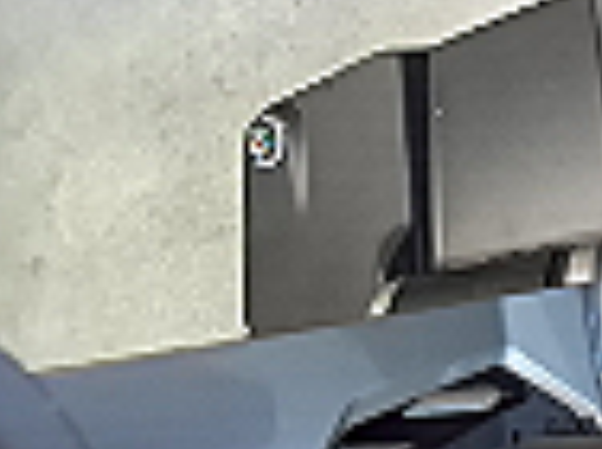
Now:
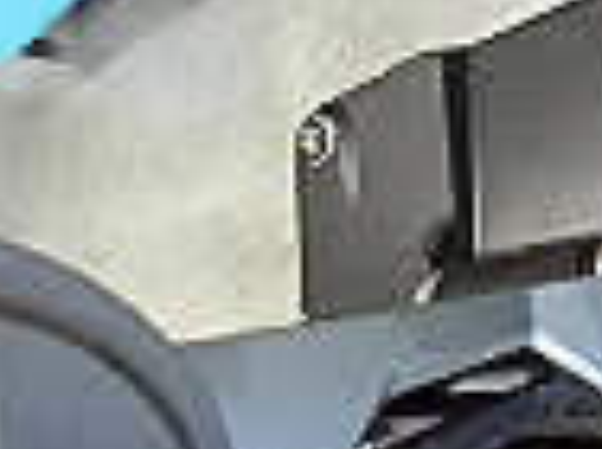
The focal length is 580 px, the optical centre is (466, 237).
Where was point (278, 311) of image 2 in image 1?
[221, 324]
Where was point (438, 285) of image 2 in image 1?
[393, 299]
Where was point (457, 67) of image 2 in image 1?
[418, 67]
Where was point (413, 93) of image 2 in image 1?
[368, 94]
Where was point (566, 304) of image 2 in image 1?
[540, 318]
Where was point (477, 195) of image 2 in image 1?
[437, 202]
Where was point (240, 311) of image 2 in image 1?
[179, 325]
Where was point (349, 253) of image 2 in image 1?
[298, 263]
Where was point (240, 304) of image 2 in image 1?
[179, 318]
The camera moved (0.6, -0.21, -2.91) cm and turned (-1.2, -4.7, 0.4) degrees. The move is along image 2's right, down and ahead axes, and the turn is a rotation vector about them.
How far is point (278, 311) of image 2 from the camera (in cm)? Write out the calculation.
Same point in image 1: (221, 324)
Lens distortion: small
Without the rotation = (221, 324) rotated by (1.2, 4.7, -0.4) degrees = (276, 311)
Shift in x = 276 - 278 = -2 px, too small to triangulate
Depth ~ 110.2 cm
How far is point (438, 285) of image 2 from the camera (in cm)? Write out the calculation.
Same point in image 1: (393, 299)
Lens distortion: small
Without the rotation = (393, 299) rotated by (1.2, 4.7, -0.4) degrees = (441, 287)
Shift in x = 441 - 438 = 3 px, too small to triangulate
Depth ~ 44.6 cm
